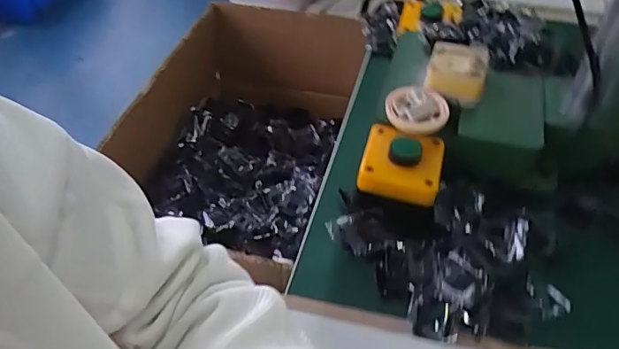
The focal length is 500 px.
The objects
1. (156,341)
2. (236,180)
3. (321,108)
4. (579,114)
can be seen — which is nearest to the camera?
(156,341)

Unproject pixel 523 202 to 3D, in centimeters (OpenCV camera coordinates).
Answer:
(20.1, 2.6, 46.9)

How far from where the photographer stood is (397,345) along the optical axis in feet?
1.237

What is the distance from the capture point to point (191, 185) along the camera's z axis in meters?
0.673

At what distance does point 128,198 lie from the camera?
30.6 cm

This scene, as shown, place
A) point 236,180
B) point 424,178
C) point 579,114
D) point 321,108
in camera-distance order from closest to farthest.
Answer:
1. point 424,178
2. point 579,114
3. point 236,180
4. point 321,108

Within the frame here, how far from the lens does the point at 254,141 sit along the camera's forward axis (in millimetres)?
778

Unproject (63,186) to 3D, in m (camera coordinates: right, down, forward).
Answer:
(-0.123, 0.006, 0.248)

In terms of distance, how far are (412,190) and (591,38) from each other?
0.658ft

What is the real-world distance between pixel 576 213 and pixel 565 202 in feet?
0.047

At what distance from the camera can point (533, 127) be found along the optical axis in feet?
1.491

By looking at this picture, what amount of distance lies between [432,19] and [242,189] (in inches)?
12.70

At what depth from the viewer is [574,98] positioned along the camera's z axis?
0.486 meters

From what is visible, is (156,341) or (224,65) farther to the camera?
(224,65)

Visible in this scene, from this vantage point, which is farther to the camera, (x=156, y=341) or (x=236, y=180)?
(x=236, y=180)

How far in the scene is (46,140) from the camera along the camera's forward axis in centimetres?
24.8

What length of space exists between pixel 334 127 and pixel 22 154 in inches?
25.85

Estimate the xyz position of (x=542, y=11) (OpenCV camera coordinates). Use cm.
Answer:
(32.1, -22.5, 68.6)

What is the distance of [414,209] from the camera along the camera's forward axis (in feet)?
1.441

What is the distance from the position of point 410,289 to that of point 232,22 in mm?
613

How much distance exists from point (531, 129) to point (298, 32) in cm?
47.4

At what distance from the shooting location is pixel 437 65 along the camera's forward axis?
0.487m

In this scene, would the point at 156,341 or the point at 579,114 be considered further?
the point at 579,114
